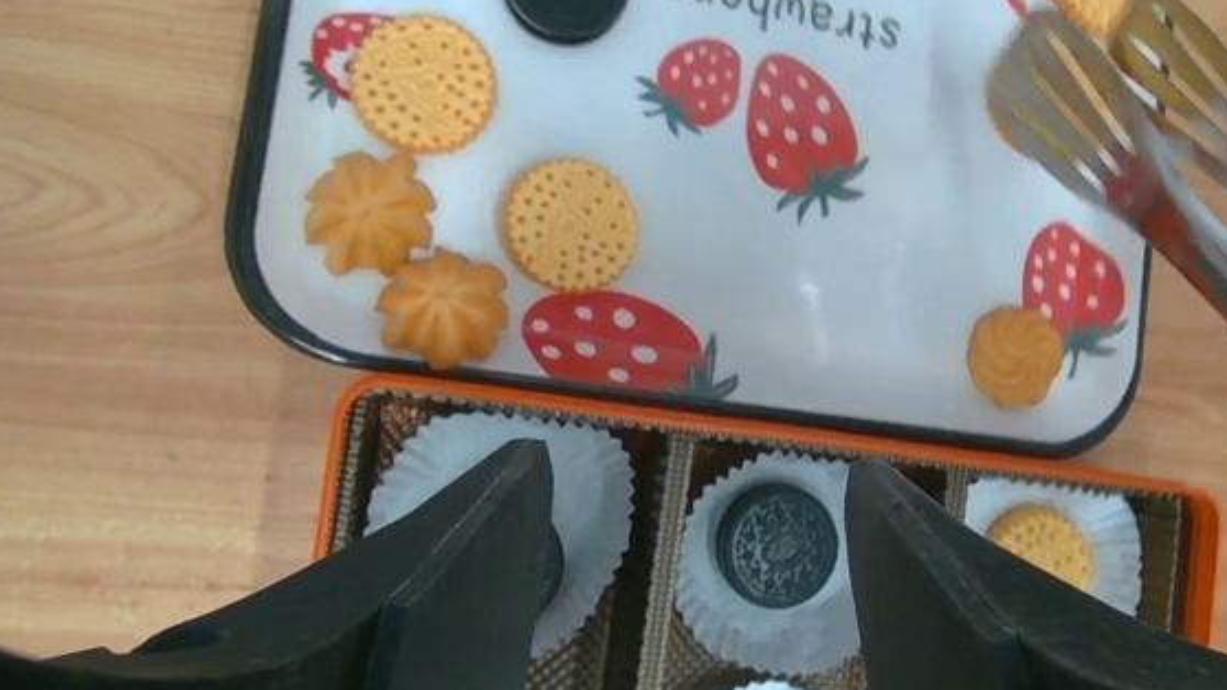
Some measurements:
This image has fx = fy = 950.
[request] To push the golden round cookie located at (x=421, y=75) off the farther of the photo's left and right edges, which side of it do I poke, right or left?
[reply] left
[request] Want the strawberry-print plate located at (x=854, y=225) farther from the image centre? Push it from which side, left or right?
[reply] left
